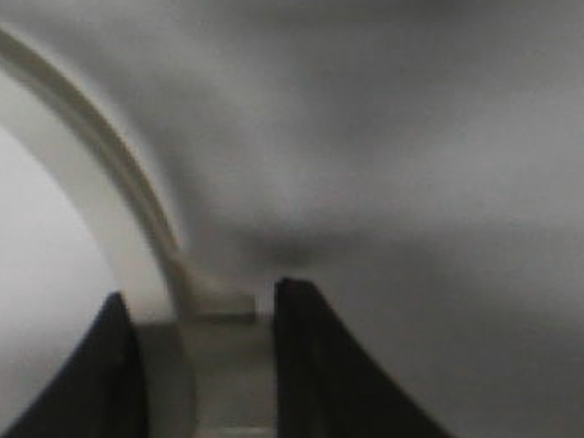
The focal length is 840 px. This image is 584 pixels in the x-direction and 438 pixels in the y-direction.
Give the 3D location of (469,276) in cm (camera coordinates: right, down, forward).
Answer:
(2.9, 0.9, 14.4)

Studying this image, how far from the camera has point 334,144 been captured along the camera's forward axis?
138mm

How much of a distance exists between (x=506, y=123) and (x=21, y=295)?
0.279 ft

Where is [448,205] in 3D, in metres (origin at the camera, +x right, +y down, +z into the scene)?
(0.025, -0.002, 0.141)

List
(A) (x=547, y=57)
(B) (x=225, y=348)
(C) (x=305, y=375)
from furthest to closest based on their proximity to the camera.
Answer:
(A) (x=547, y=57) > (B) (x=225, y=348) > (C) (x=305, y=375)

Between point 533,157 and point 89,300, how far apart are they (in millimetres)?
77

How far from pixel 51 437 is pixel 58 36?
73 mm

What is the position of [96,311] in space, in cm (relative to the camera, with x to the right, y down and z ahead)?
(-3.3, 1.6, 14.2)

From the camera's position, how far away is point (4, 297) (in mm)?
140

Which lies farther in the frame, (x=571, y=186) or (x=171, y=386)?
(x=571, y=186)

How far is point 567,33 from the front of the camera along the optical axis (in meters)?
0.136

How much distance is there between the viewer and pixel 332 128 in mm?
137

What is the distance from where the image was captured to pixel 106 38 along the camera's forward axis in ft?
0.430

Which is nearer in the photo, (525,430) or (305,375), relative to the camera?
(305,375)

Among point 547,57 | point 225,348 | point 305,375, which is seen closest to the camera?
point 305,375

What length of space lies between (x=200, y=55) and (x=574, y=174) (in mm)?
63

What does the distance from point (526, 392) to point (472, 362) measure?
1.0 centimetres

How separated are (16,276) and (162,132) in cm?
3.5

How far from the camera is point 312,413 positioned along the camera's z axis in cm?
8.8

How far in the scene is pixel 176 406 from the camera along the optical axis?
105 mm

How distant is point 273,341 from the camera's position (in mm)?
98

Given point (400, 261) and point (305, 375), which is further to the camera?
point (400, 261)

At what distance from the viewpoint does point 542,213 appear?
0.142m
